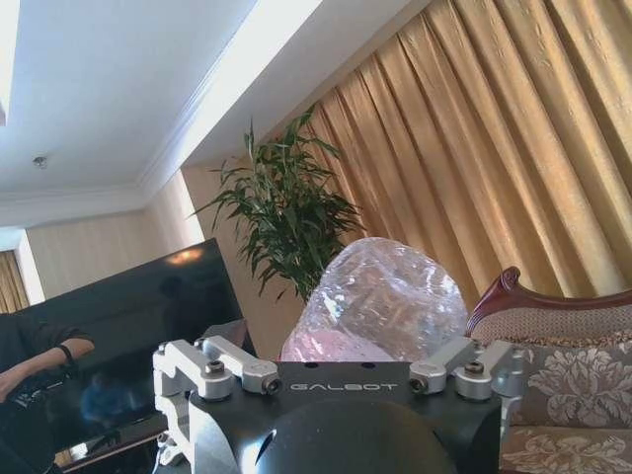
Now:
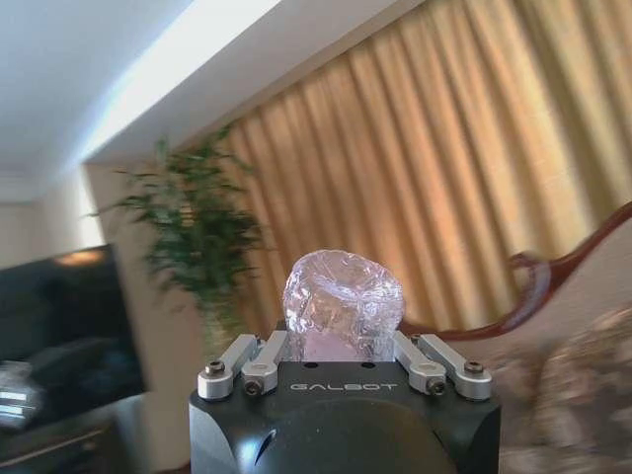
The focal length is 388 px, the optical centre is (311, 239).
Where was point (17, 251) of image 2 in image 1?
[136, 253]
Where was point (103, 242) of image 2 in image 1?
[205, 238]
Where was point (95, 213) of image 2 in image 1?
[196, 212]
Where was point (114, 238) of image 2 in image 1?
[214, 233]
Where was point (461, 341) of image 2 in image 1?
[594, 309]
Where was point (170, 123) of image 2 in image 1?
[253, 117]
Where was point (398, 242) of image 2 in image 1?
[502, 207]
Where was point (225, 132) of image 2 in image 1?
[307, 116]
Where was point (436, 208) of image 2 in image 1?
[546, 165]
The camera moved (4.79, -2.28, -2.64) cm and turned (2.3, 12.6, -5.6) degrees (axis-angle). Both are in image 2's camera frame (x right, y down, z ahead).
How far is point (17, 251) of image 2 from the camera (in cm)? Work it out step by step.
Same point in image 1: (136, 253)
Lens distortion: small
Without the rotation = (136, 253) rotated by (-2.3, -12.6, 5.6) degrees = (18, 248)
Disparity in y = 248 − 251 = -3 px, too small to triangulate
Estimated depth ≈ 289.3 cm
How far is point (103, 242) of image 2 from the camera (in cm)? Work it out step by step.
Same point in image 1: (205, 238)
Lens distortion: small
Without the rotation = (205, 238) rotated by (-2.3, -12.6, 5.6) degrees = (106, 239)
Disparity in x = 106 − 103 = 3 px, too small to triangulate
Estimated depth ≈ 260.2 cm
